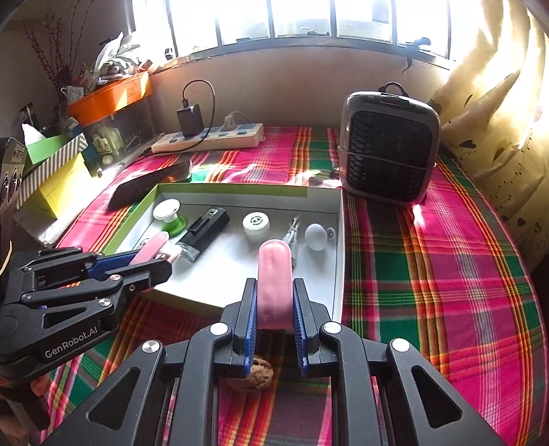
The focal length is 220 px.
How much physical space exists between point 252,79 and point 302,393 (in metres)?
0.582

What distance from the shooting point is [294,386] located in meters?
0.130

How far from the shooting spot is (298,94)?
0.462m

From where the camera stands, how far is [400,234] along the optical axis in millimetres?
225

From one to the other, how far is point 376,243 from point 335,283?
0.070m

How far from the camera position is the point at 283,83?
453mm

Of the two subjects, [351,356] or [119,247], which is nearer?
[351,356]

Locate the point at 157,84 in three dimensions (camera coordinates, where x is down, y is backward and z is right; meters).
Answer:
(-0.411, -0.503, -0.341)

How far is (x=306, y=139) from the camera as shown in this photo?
16.73 inches

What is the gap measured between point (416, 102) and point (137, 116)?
65.3cm

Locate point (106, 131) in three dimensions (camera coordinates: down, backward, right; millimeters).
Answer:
(-248, -438, -446)

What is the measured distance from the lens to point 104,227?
0.919ft

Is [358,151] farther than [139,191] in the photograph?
No

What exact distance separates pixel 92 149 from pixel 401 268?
76.7 cm

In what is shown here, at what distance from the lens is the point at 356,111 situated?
206 mm

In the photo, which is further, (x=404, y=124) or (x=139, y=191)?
(x=139, y=191)

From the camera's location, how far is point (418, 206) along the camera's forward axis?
255mm

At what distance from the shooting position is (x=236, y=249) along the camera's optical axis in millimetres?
227

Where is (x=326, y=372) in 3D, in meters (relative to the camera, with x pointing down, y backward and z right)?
(0.052, -0.064, 0.018)

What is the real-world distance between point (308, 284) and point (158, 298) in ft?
0.446

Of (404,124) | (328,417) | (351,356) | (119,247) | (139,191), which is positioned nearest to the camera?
(351,356)

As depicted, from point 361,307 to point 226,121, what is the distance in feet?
1.377

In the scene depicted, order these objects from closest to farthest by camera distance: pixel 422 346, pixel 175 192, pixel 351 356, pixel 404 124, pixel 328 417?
1. pixel 351 356
2. pixel 328 417
3. pixel 422 346
4. pixel 404 124
5. pixel 175 192
